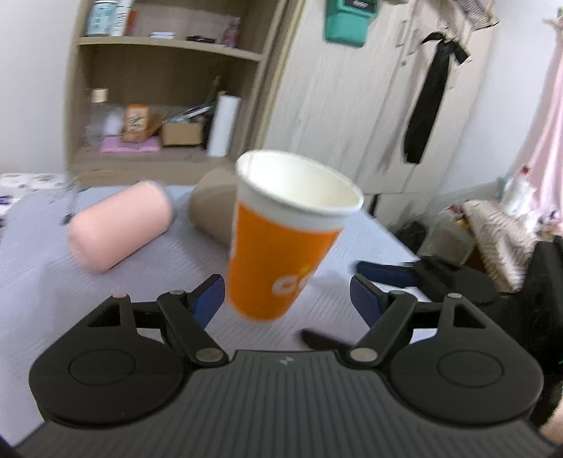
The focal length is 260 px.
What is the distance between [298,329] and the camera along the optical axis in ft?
0.74

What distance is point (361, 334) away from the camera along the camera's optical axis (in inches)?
9.39

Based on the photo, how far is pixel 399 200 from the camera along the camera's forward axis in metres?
1.16

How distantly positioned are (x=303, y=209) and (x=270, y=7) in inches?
26.39

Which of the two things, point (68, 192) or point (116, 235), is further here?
point (68, 192)

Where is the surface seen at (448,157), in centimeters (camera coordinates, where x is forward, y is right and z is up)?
(121.0, 90.0, 32.7)

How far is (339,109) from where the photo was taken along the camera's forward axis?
0.70 meters

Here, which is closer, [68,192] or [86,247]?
[86,247]

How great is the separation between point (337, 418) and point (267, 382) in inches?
0.72

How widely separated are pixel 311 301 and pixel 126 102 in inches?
32.65

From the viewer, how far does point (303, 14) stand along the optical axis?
488 mm

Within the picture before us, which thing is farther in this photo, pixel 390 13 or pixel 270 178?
pixel 390 13

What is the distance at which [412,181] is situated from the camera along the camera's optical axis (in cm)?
112.9

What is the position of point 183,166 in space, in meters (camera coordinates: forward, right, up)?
(0.644, -0.264, 0.134)

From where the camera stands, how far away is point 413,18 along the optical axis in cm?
59.1

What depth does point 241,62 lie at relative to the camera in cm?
66.3

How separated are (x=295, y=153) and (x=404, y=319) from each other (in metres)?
0.68

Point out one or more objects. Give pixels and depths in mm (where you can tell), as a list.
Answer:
- wooden shelf [169,88]: 736 mm
- brown cup [211,208]: 269 mm
- orange paper cup [282,240]: 159 mm
- grey table mat [53,282]
- pink cup [120,226]: 206 mm
